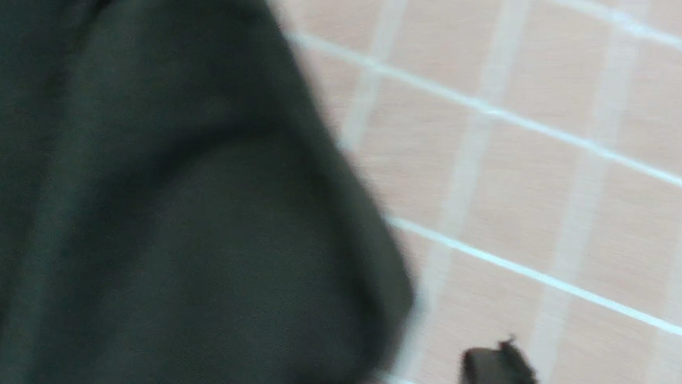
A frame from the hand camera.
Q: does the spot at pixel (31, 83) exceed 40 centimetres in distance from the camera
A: no
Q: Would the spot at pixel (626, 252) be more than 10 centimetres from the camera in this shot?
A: yes
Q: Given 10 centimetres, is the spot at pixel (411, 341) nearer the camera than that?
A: no
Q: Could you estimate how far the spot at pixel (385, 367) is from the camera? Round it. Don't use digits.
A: twenty-two centimetres
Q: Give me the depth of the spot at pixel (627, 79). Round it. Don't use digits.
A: twenty-five centimetres
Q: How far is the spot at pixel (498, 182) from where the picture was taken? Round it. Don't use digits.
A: twenty-three centimetres
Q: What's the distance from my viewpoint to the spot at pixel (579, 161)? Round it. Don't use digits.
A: twenty-four centimetres
